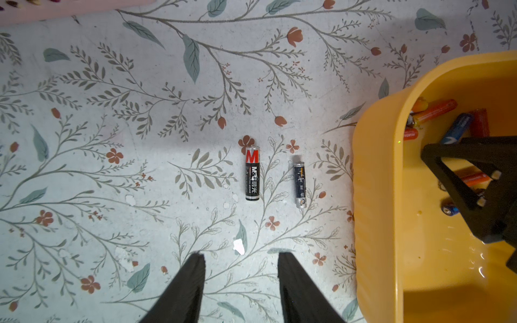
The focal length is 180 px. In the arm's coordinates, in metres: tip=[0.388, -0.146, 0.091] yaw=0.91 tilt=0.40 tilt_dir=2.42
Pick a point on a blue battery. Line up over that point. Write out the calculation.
Blue battery: at (458, 132)
Where the gripper would land: (244, 206)
Offset right in the picture ~ 0.204 m
Offset up in the picture ~ 0.068 m
Picture right, in the arm's axes = (cos(yaw), sin(yaw)) = (cos(0.91), sin(0.91)) = (0.614, 0.790)
Picture up, in the arm's axes = (-sin(yaw), cos(yaw)) = (-0.790, 0.614)
Move = offset right * picture right + offset up * picture up = 0.204 * (0.614, 0.790) + 0.068 * (-0.790, 0.614) = (0.072, 0.203) m
New position = tip + move = (0.388, -0.146) + (0.072, 0.203) = (0.460, 0.057) m
Length of the move = sqrt(0.072**2 + 0.203**2) = 0.215 m
Lined up before the move (within 0.02 m)? 0.215 >= 0.02, so no
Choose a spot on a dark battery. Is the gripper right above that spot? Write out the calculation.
Dark battery: at (252, 150)
Where the gripper would land: (244, 206)
Offset right in the picture ~ 0.008 m
Offset up in the picture ~ 0.053 m
Picture right, in the arm's axes = (cos(yaw), sin(yaw)) = (cos(0.91), sin(0.91)) = (0.614, 0.790)
Picture up, in the arm's axes = (-sin(yaw), cos(yaw)) = (-0.790, 0.614)
Move = offset right * picture right + offset up * picture up = 0.008 * (0.614, 0.790) + 0.053 * (-0.790, 0.614) = (-0.037, 0.039) m
New position = tip + move = (0.388, -0.146) + (-0.037, 0.039) = (0.351, -0.107) m
Length of the move = sqrt((-0.037)**2 + 0.039**2) = 0.054 m
Lined up (within 0.02 m)? 0.054 >= 0.02, so no
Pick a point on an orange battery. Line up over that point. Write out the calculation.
Orange battery: at (442, 108)
Where the gripper would land: (244, 206)
Offset right in the picture ~ 0.190 m
Offset up in the picture ~ 0.090 m
Picture right, in the arm's axes = (cos(yaw), sin(yaw)) = (cos(0.91), sin(0.91)) = (0.614, 0.790)
Picture up, in the arm's axes = (-sin(yaw), cos(yaw)) = (-0.790, 0.614)
Move = offset right * picture right + offset up * picture up = 0.190 * (0.614, 0.790) + 0.090 * (-0.790, 0.614) = (0.046, 0.205) m
New position = tip + move = (0.388, -0.146) + (0.046, 0.205) = (0.434, 0.059) m
Length of the move = sqrt(0.046**2 + 0.205**2) = 0.210 m
Lined up before the move (within 0.02 m)? 0.210 >= 0.02, so no
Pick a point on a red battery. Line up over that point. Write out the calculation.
Red battery: at (410, 132)
Where the gripper would land: (244, 206)
Offset right in the picture ~ 0.155 m
Offset up in the picture ~ 0.067 m
Picture right, in the arm's axes = (cos(yaw), sin(yaw)) = (cos(0.91), sin(0.91)) = (0.614, 0.790)
Picture up, in the arm's axes = (-sin(yaw), cos(yaw)) = (-0.790, 0.614)
Move = offset right * picture right + offset up * picture up = 0.155 * (0.614, 0.790) + 0.067 * (-0.790, 0.614) = (0.042, 0.164) m
New position = tip + move = (0.388, -0.146) + (0.042, 0.164) = (0.430, 0.018) m
Length of the move = sqrt(0.042**2 + 0.164**2) = 0.169 m
Lined up before the move (within 0.02 m)? 0.169 >= 0.02, so no
